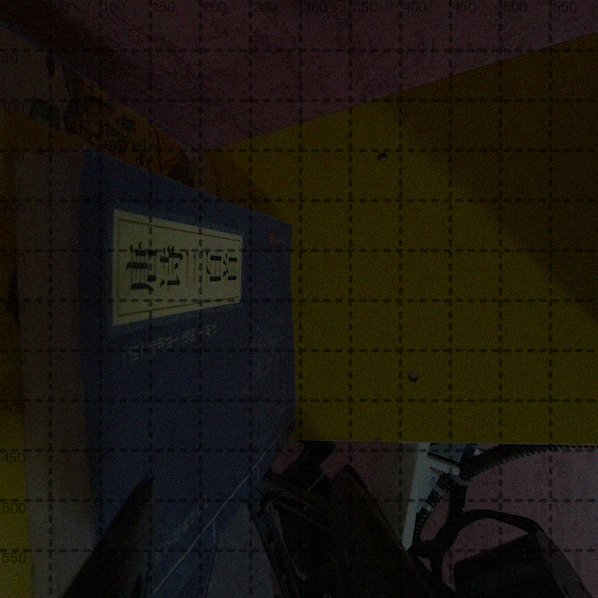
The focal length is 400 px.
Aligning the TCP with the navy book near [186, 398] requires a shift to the left.
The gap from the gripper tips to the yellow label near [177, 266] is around 77 mm.
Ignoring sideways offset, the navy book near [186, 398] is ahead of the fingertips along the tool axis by 50 mm.
